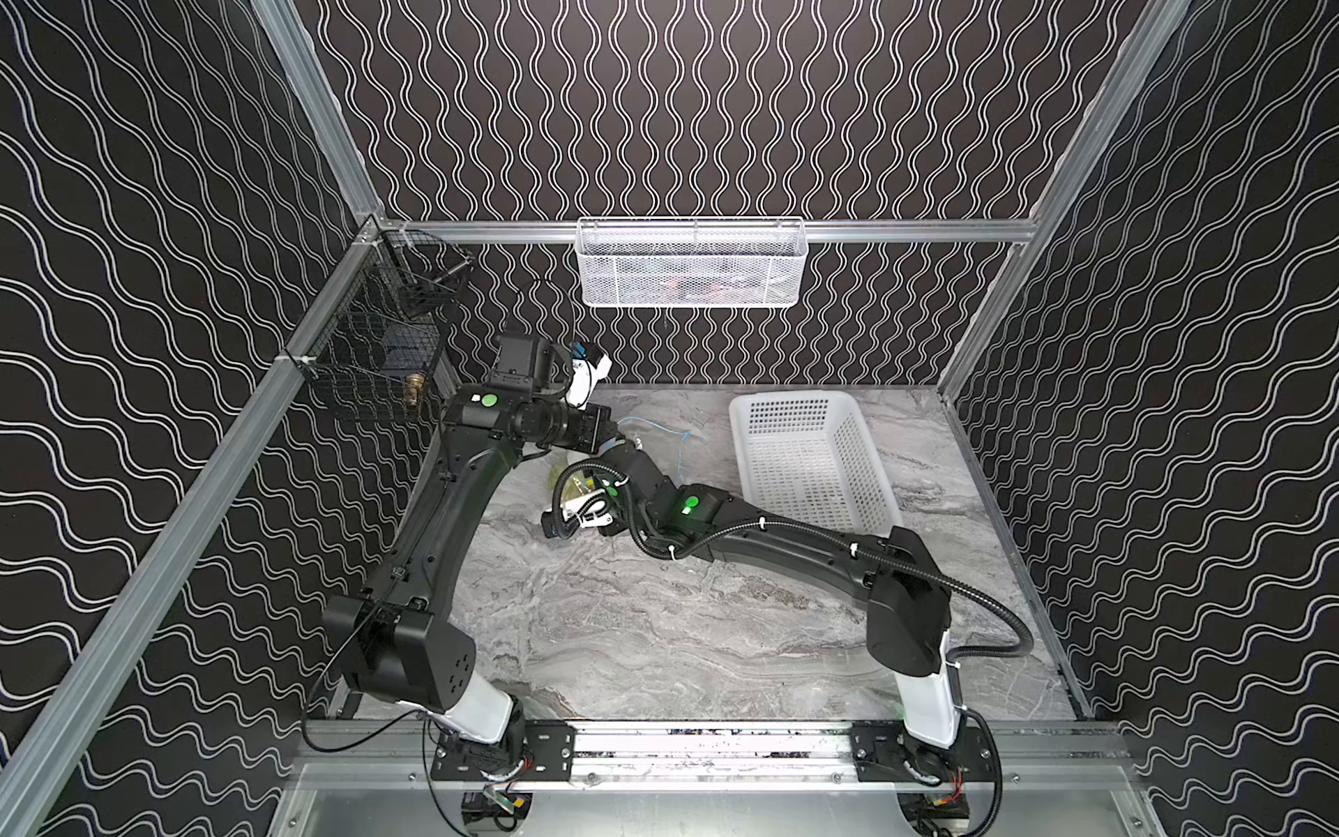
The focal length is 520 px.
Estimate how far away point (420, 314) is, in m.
0.95
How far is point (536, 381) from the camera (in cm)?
61.6
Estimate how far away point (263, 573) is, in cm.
69.7
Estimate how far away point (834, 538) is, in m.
0.52
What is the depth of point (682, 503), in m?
0.62
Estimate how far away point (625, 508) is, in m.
0.62
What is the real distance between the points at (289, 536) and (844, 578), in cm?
75.5
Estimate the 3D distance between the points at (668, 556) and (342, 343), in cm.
70.0
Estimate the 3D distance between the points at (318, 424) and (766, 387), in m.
0.91
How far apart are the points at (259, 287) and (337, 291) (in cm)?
13.3
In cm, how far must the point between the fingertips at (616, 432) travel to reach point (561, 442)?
12.8
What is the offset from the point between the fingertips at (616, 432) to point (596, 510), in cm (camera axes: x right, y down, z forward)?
-1.8, 10.6, -8.7
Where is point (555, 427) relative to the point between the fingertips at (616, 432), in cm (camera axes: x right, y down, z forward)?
-6.2, -0.3, -13.5
